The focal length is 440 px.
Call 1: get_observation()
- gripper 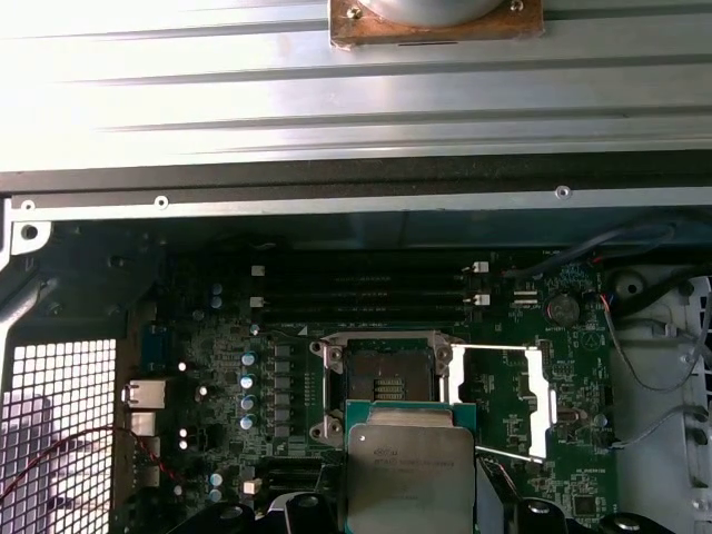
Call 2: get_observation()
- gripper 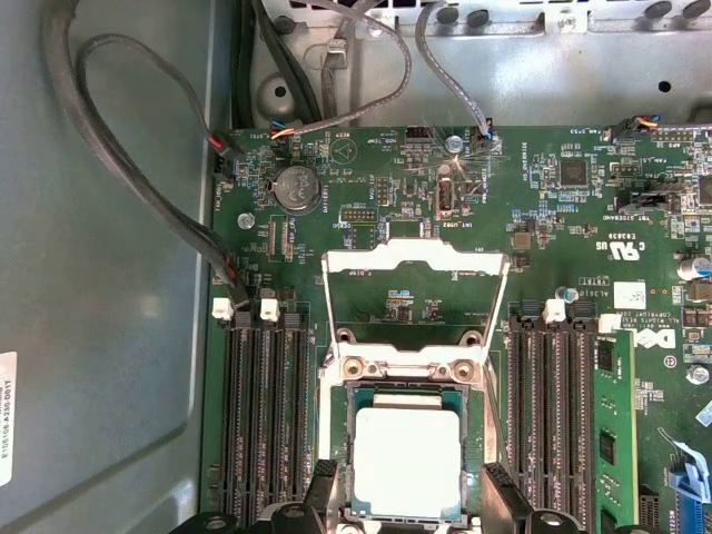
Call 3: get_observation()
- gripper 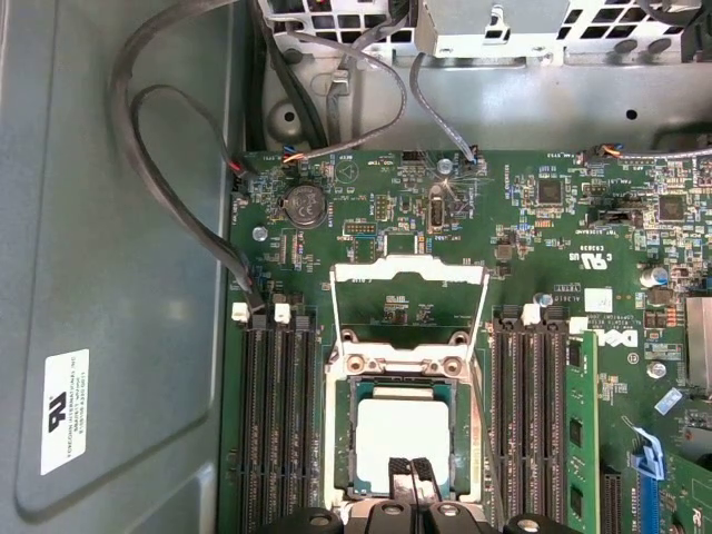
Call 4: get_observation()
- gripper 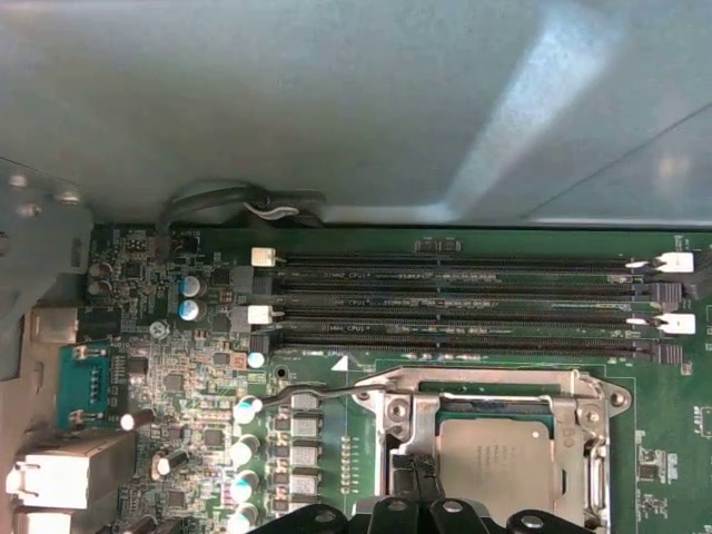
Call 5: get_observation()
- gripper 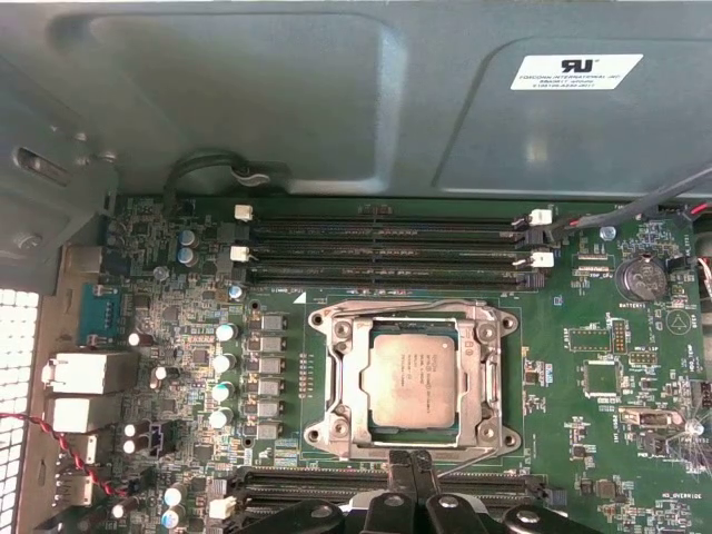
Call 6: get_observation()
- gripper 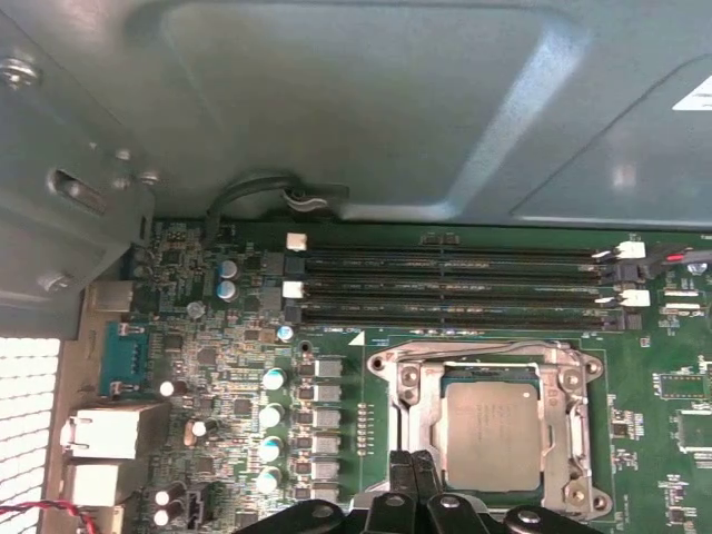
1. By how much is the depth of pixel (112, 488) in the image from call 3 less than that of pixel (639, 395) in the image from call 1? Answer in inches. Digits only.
6.0
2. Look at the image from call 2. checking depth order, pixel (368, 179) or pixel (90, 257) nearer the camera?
pixel (90, 257)
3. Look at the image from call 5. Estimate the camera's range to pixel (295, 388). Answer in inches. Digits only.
8.5
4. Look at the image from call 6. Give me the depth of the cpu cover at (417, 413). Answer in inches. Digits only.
7.2
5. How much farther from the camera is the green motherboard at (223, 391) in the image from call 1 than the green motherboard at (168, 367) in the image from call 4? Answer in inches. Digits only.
4.8
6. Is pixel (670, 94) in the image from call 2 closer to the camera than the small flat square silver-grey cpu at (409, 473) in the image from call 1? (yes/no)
No.
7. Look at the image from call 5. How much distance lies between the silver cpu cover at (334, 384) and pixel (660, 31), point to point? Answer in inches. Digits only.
6.9
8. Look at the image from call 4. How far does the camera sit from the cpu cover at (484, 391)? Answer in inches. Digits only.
6.4
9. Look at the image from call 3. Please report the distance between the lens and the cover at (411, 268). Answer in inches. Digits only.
6.6
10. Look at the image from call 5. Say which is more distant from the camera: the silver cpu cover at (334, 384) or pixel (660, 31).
silver cpu cover at (334, 384)
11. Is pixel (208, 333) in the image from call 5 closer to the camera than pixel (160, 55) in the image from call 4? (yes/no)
No.
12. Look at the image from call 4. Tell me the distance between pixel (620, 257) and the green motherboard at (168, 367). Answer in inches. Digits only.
7.0
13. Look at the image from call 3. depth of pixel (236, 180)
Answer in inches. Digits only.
8.8
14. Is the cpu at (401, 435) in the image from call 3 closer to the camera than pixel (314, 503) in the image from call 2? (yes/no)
No.
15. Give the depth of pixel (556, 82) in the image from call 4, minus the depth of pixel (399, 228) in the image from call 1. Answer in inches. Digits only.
-6.8
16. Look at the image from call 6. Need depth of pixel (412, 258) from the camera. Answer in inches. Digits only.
7.8
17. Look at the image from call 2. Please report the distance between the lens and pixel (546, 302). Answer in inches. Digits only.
6.9
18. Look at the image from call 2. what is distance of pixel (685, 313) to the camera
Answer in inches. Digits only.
7.2
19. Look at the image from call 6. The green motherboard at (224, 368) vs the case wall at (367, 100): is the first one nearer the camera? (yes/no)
No.
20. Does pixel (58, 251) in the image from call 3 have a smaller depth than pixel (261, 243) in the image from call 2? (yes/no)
Yes.
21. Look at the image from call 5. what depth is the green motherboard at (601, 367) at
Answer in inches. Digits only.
8.4
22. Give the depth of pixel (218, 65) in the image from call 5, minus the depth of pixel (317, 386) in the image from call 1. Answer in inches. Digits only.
-6.4
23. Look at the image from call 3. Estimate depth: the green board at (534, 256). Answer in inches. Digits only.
8.6
